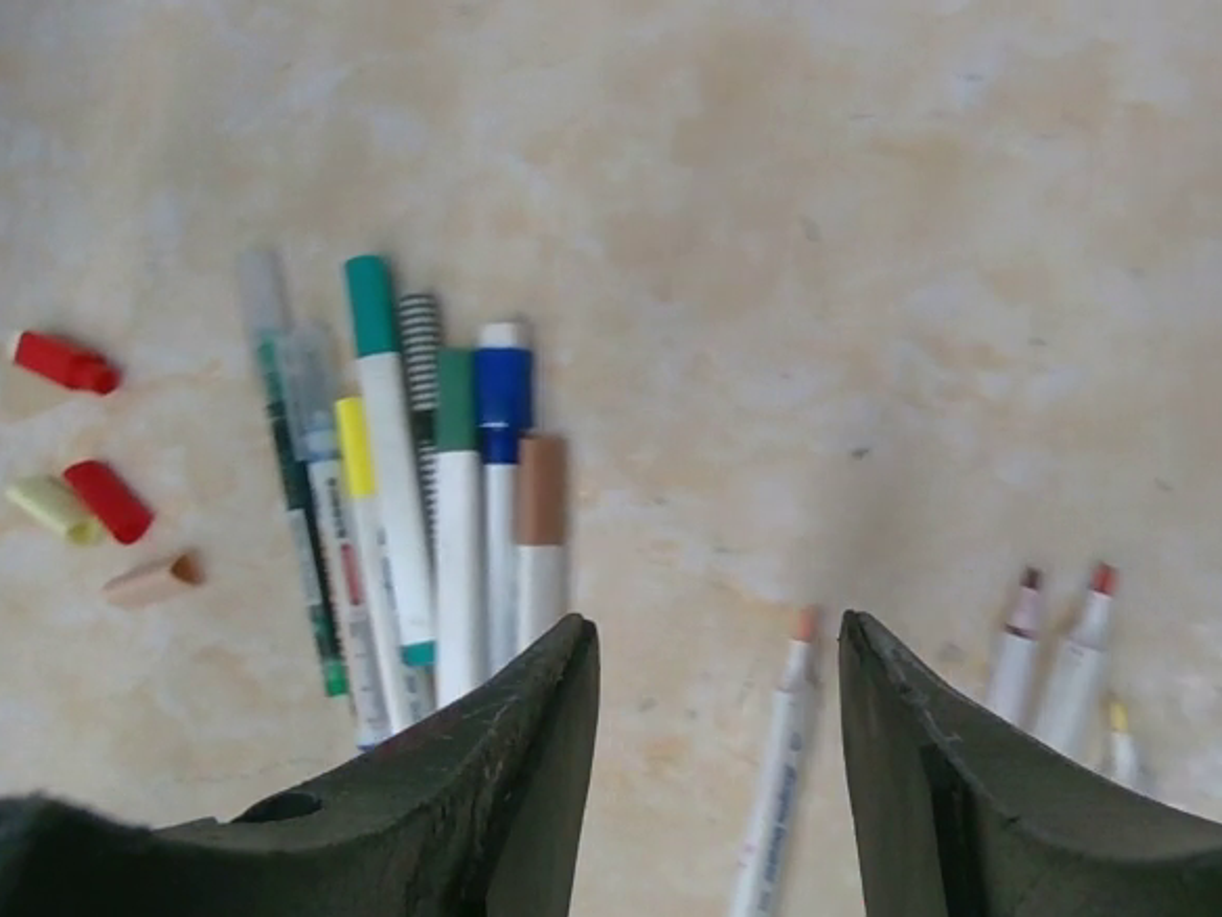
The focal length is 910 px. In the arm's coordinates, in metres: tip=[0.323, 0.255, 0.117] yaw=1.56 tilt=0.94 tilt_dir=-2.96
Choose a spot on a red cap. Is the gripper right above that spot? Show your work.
Red cap: at (93, 480)
Going straight down, the gripper lands at: (817, 602)
Gap right in the picture ≈ -0.241 m
Gap up in the picture ≈ 0.035 m
Picture right, in the arm's axes = (cos(yaw), sin(yaw)) = (cos(1.56), sin(1.56)) = (0.011, 1.000)
Picture up, in the arm's axes = (-sin(yaw), cos(yaw)) = (-1.000, 0.011)
Move = gap right · picture right + gap up · picture up = -0.241 · (0.011, 1.000) + 0.035 · (-1.000, 0.011) = (-0.038, -0.241) m
Goal = tip + move = (0.323, 0.255) + (-0.038, -0.241) = (0.285, 0.014) m
Distance to move = √((-0.038)² + (-0.241)²) = 0.244 m
Lined up (within 0.02 m)? 0.244 ≥ 0.02, so no
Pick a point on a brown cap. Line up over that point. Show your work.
Brown cap: at (542, 518)
Going straight down, the gripper lands at: (817, 602)
Gap right in the picture ≈ -0.077 m
Gap up in the picture ≈ 0.022 m
Picture right, in the arm's axes = (cos(yaw), sin(yaw)) = (cos(1.56), sin(1.56)) = (0.011, 1.000)
Picture up, in the arm's axes = (-sin(yaw), cos(yaw)) = (-1.000, 0.011)
Move = gap right · picture right + gap up · picture up = -0.077 · (0.011, 1.000) + 0.022 · (-1.000, 0.011) = (-0.023, -0.077) m
Goal = tip + move = (0.323, 0.255) + (-0.023, -0.077) = (0.300, 0.178) m
Distance to move = √((-0.023)² + (-0.077)²) = 0.080 m
Lined up before moving (within 0.02 m)? 0.080 ≥ 0.02, so no
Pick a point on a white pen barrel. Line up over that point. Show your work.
White pen barrel: at (467, 553)
Going straight down, the gripper lands at: (817, 602)
Gap right in the picture ≈ -0.097 m
Gap up in the picture ≈ 0.012 m
Picture right, in the arm's axes = (cos(yaw), sin(yaw)) = (cos(1.56), sin(1.56)) = (0.011, 1.000)
Picture up, in the arm's axes = (-sin(yaw), cos(yaw)) = (-1.000, 0.011)
Move = gap right · picture right + gap up · picture up = -0.097 · (0.011, 1.000) + 0.012 · (-1.000, 0.011) = (-0.013, -0.097) m
Goal = tip + move = (0.323, 0.255) + (-0.013, -0.097) = (0.310, 0.158) m
Distance to move = √((-0.013)² + (-0.097)²) = 0.098 m
Lined up before moving (within 0.02 m)? 0.098 ≥ 0.02, so no
